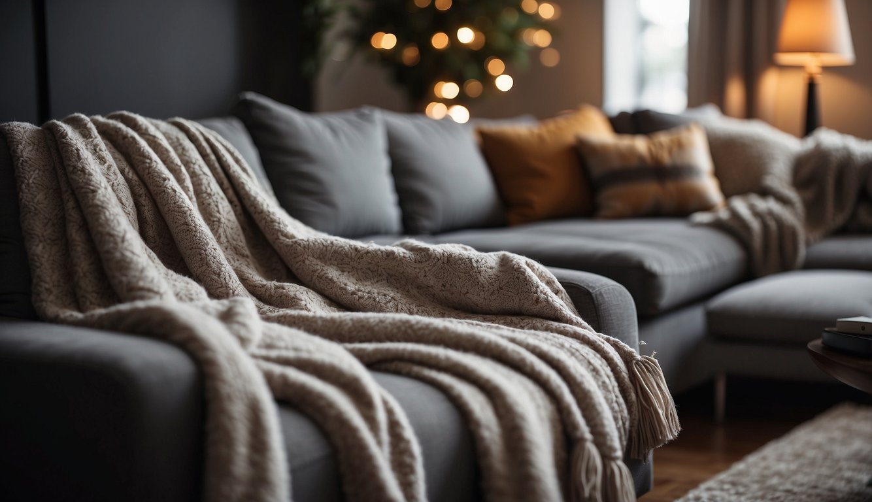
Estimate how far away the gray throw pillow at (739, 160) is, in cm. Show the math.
Opposite edges: (691, 114), (790, 184)
True size ≈ 44.2 cm
Apparent size = sqrt((790 - 691)^2 + (184 - 114)^2) = 121 px
Focal length ≈ 920 px
Distance from the camera = focal length * true size / apparent size = 920 * 44.2 / 121 = 336.1 cm
